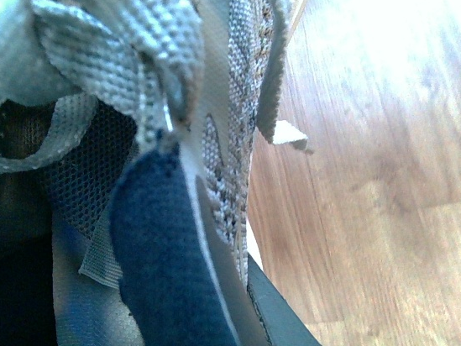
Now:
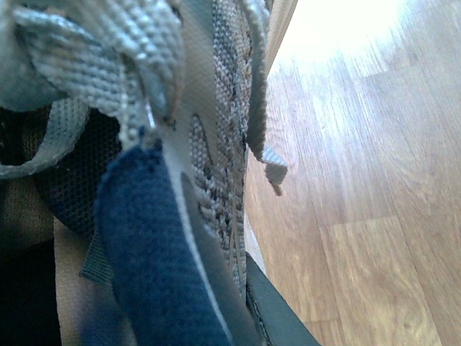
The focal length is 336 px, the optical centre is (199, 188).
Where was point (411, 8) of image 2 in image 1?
out of view
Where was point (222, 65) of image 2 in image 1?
moved
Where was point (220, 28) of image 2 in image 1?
moved
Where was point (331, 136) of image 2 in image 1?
[334, 69]
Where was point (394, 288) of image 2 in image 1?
[402, 238]
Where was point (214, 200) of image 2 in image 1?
moved
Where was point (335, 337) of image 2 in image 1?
[337, 292]
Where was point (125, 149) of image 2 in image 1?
moved
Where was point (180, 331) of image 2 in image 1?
on the gripper
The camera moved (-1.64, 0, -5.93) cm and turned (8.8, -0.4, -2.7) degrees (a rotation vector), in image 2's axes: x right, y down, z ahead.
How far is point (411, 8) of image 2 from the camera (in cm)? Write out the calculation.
In image 1: out of view, so can't triangulate
Depth ≈ 60.2 cm
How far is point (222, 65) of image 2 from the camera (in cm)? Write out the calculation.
In image 1: it moved, so can't triangulate
Depth ≈ 7.5 cm
